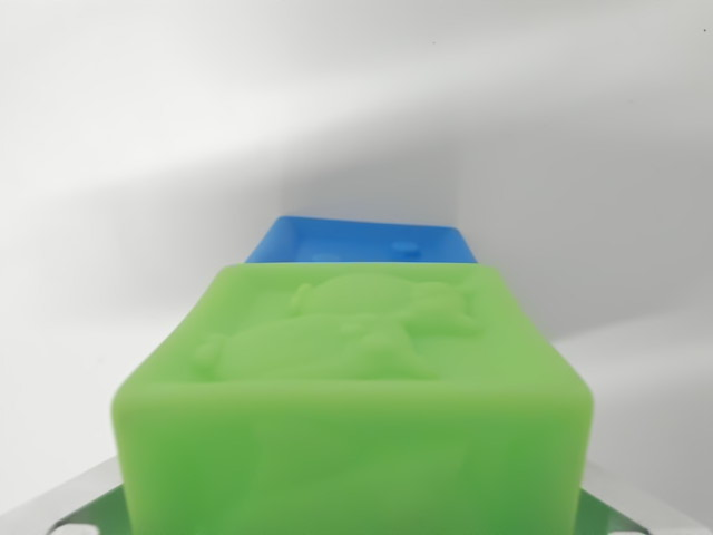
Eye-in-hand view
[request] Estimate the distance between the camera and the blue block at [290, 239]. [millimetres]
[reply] 149 mm
